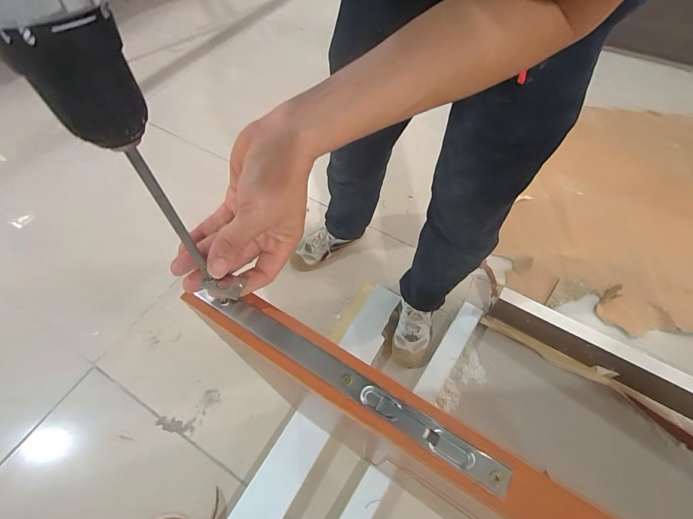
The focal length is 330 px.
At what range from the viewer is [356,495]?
0.769 metres

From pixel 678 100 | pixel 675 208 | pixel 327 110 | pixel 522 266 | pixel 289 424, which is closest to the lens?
pixel 327 110

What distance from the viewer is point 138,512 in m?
0.777

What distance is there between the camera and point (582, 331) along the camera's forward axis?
3.022 ft

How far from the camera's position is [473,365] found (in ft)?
3.104

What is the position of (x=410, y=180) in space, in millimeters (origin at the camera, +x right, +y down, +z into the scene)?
(245, -301, 1278)

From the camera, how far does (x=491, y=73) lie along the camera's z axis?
0.269 meters

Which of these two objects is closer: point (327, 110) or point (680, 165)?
point (327, 110)

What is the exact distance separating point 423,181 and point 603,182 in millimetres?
763

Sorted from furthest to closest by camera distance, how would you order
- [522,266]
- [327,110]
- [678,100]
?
[678,100] > [522,266] > [327,110]

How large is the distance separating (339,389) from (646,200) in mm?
1603

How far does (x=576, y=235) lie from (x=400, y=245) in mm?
649

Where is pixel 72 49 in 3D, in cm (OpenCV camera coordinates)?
(-10.9, -8.4, 13.4)

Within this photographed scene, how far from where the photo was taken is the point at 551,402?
36.86 inches

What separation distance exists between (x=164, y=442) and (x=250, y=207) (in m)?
0.879

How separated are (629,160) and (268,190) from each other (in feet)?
5.858

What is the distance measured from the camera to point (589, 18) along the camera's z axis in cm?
24.8

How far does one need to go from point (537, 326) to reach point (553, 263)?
285mm

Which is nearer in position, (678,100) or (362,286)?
(362,286)

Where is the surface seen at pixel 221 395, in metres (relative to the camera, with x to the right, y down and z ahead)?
(-0.340, 0.370, 0.910)

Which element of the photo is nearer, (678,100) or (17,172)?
(17,172)

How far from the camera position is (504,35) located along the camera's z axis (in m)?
0.254

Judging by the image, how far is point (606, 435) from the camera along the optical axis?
2.848 feet
